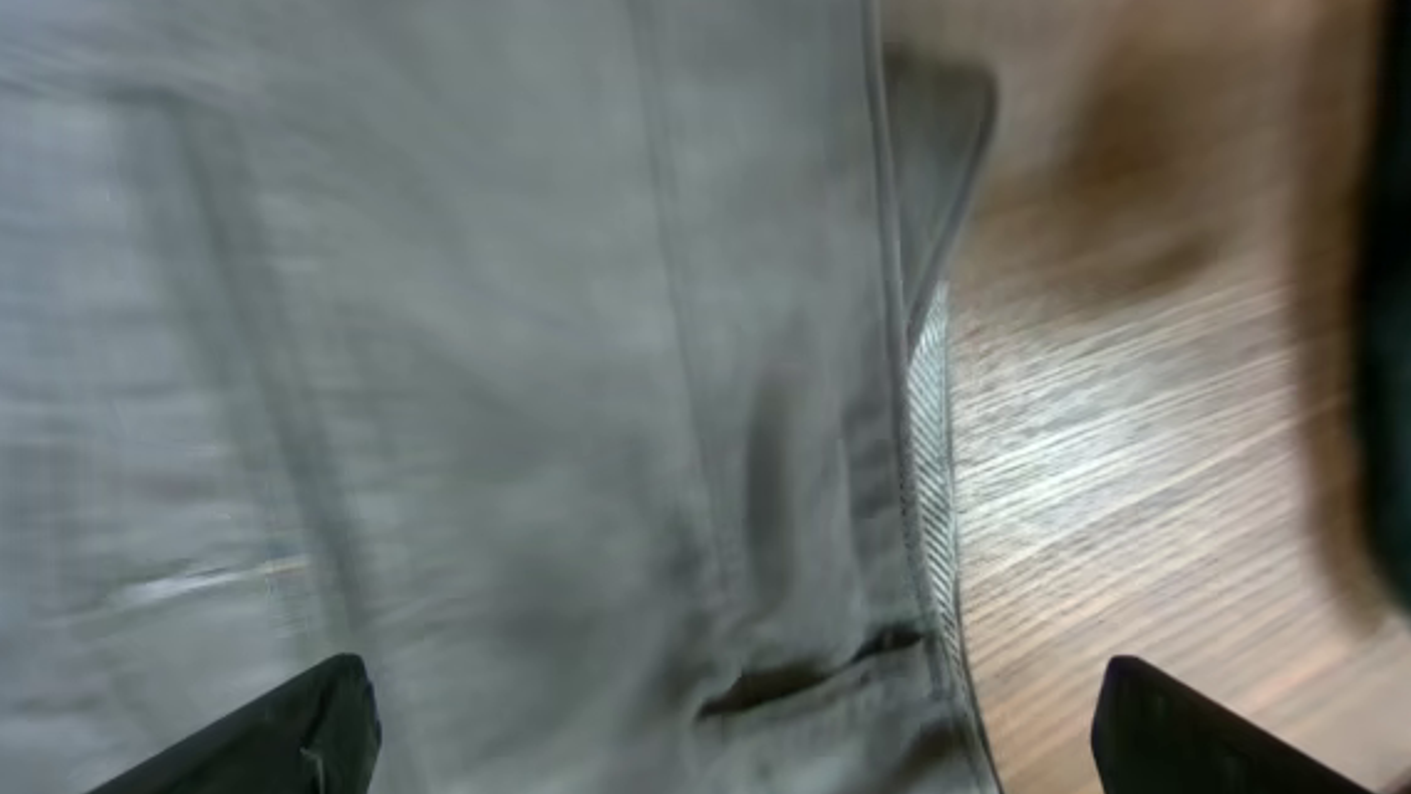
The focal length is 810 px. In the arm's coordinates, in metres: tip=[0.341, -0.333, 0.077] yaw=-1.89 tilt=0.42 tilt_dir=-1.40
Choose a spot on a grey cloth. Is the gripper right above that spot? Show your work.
Grey cloth: pixel (430, 308)
Spot straight below the gripper: (592, 471)
Offset right in the image ≈ -0.030 m
Offset up in the image ≈ 0.035 m
Image right, in the arm's axes = (cos(yaw), sin(yaw)) = (cos(-1.89), sin(-1.89)) = (-0.314, -0.949)
Image up, in the arm's axes = (-sin(yaw), cos(yaw)) = (0.949, -0.314)
Move = offset right * image right + offset up * image up = -0.030 * (-0.314, -0.949) + 0.035 * (0.949, -0.314) = (0.043, 0.017) m
New position = tip + move = (0.341, -0.333) + (0.043, 0.017) = (0.384, -0.316) m
Distance to move = sqrt(0.043^2 + 0.017^2) = 0.046 m
Lined up (within 0.02 m)? 0.046 >= 0.02, so no
